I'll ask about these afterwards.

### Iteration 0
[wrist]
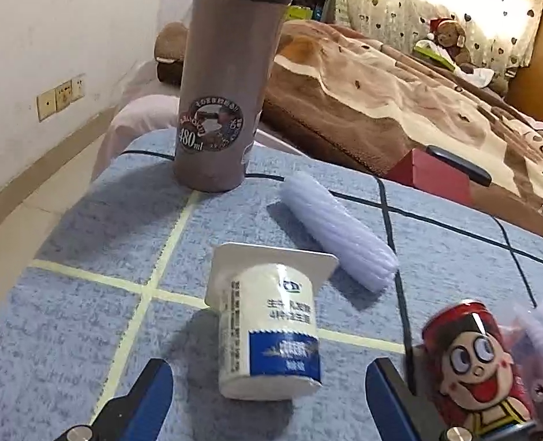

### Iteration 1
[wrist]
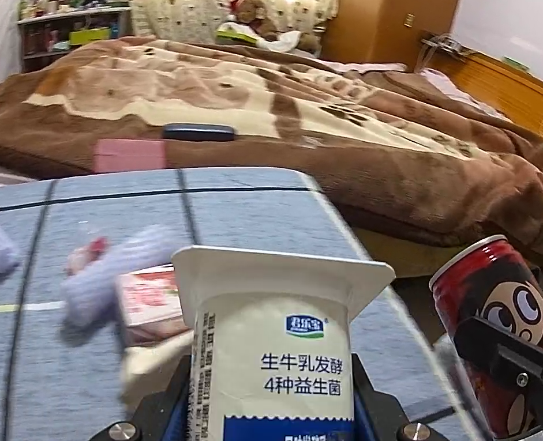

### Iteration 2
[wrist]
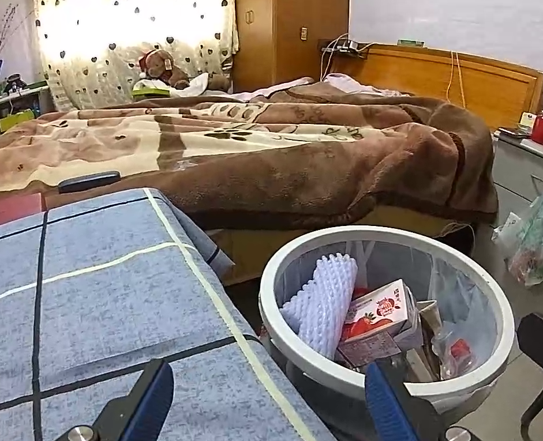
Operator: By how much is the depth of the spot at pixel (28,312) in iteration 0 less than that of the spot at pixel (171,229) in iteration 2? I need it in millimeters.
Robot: 231 millimeters
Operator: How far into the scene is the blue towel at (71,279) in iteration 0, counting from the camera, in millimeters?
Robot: roughly 191 millimeters
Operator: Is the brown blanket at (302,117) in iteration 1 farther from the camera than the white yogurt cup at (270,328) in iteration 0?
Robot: yep
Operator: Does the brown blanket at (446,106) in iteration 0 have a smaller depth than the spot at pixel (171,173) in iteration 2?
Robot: nope
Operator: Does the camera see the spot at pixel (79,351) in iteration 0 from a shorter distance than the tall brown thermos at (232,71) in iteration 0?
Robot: yep
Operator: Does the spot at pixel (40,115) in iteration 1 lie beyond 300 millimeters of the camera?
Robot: yep
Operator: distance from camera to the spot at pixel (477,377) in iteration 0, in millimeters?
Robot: roughly 146 millimeters
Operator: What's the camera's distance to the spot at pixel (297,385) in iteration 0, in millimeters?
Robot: roughly 137 millimeters
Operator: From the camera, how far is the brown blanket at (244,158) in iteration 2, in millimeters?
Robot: roughly 750 millimeters
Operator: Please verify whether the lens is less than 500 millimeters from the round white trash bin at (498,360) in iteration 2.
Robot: yep
